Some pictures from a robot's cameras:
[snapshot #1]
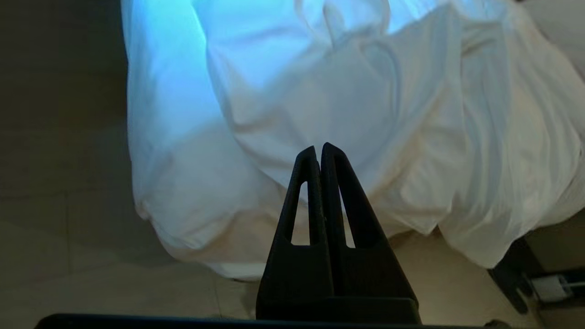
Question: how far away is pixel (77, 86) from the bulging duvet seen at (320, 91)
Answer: 86.3 cm

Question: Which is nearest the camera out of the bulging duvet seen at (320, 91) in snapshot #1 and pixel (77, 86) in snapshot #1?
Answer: The bulging duvet seen at (320, 91) in snapshot #1

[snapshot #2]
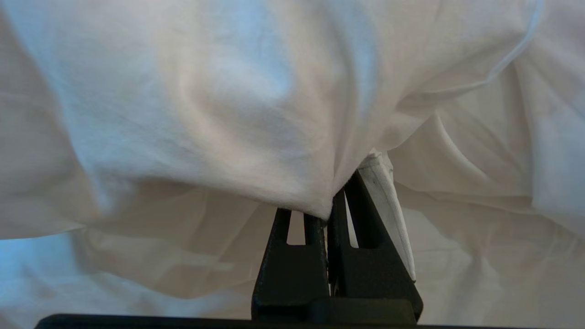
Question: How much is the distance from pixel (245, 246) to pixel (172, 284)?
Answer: 5.1 cm

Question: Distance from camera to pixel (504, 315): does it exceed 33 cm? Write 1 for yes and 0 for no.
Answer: 0

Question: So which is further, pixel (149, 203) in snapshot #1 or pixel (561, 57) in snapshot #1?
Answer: Pixel (561, 57) in snapshot #1

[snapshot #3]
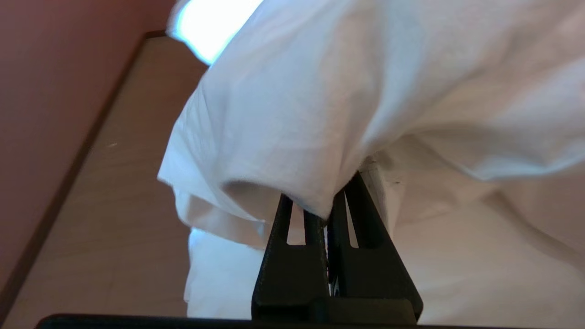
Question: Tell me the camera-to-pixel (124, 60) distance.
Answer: 170.8 cm

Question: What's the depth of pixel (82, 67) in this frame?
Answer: 129.5 cm

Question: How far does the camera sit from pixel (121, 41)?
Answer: 169.4 cm

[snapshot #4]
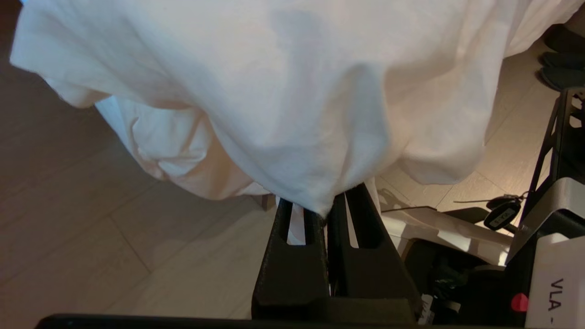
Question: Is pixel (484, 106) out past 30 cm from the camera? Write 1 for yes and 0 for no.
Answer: 0

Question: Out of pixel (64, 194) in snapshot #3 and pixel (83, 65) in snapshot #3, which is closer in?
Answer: Pixel (64, 194) in snapshot #3

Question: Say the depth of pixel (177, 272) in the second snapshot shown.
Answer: 17.7 cm

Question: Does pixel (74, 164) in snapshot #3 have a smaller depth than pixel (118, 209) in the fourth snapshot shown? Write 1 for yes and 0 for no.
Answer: 0

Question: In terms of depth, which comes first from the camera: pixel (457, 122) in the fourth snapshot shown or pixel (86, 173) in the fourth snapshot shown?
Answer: Pixel (457, 122) in the fourth snapshot shown

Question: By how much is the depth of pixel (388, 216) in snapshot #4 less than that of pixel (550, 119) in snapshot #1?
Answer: 22.5 cm

